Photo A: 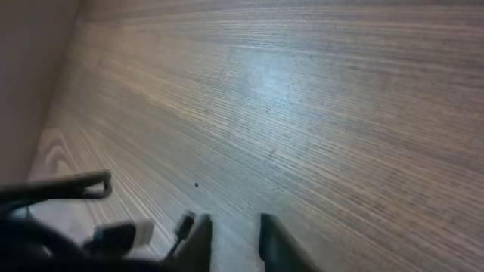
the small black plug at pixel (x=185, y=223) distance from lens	28 cm
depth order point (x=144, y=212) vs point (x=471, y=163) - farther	point (x=144, y=212)
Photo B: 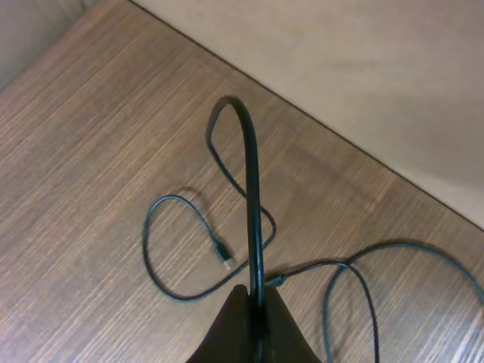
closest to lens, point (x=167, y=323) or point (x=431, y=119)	point (x=431, y=119)
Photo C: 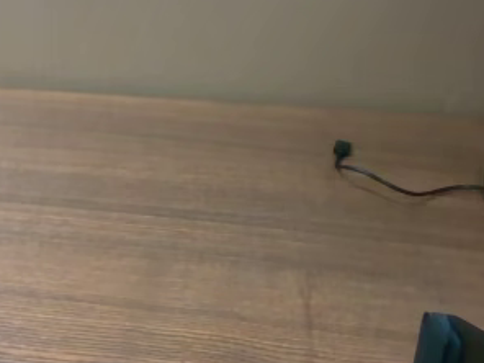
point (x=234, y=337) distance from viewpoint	34 cm
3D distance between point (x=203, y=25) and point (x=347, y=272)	33 cm
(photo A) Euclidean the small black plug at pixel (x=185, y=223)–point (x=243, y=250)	9 cm
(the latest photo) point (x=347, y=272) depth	40 cm
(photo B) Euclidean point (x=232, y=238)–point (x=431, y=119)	19 cm
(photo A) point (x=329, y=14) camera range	22 cm
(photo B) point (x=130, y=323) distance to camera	29 cm
